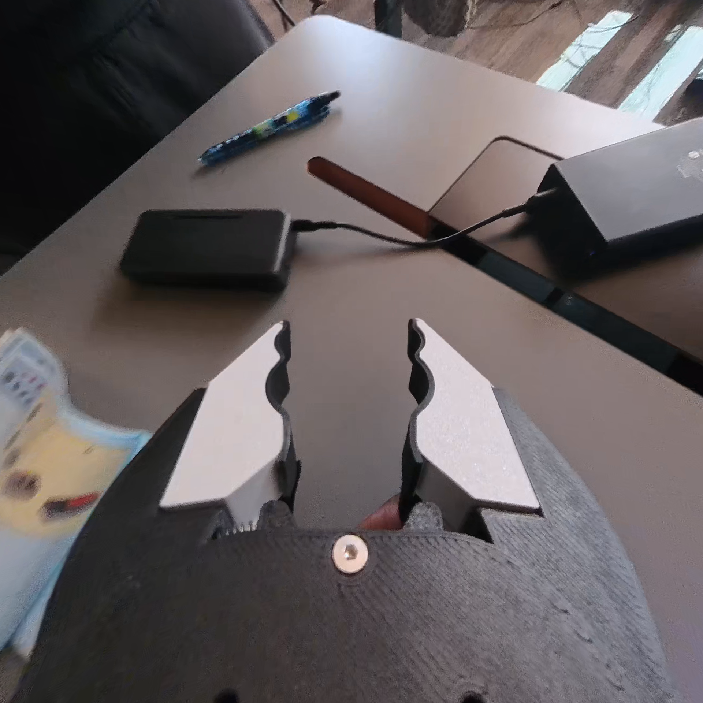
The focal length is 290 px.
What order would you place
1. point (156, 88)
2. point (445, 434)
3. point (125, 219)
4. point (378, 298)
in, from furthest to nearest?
point (156, 88), point (125, 219), point (378, 298), point (445, 434)

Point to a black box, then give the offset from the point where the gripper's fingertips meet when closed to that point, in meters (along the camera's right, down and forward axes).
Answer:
(627, 205), offset (0.162, -0.070, 0.019)

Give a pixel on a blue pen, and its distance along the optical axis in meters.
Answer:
(266, 127), 0.262 meters

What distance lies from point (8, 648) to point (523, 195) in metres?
0.431

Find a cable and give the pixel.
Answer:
[379, 237]

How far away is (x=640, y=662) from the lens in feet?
0.142

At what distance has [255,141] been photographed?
270 mm

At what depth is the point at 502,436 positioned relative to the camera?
0.078 m

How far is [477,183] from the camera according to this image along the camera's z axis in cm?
22.4

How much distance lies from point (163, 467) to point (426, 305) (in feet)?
0.562

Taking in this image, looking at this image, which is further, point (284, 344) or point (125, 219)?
point (125, 219)

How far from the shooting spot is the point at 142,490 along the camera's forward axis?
0.063 m

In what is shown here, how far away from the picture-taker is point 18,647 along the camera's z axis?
0.544ft

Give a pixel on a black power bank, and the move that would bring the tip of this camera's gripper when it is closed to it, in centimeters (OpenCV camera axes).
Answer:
(207, 249), offset (-10.2, -5.9, 5.9)

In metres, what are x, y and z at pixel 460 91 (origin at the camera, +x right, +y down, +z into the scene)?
(0.095, -0.227, 0.257)

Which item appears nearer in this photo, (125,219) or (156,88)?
(125,219)

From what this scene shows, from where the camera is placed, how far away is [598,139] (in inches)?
8.69

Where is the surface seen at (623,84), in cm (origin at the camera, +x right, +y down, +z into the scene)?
(120.0, -117.8, 130.2)

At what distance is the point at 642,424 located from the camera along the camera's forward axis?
0.522ft

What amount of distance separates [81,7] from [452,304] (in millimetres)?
379

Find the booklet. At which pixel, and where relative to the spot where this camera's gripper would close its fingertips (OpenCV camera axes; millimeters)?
(45, 449), offset (-166, 68, 9)

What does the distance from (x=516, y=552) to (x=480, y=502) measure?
0.033 ft
